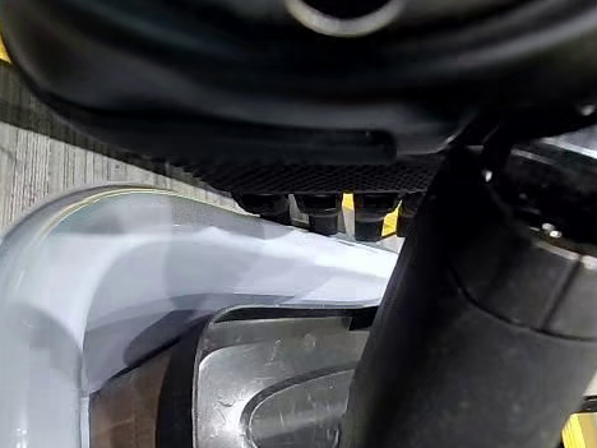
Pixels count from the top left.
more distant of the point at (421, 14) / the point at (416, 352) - the point at (416, 352)
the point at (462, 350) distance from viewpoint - 2.4in
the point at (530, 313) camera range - 2.1in
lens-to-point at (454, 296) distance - 2.4in
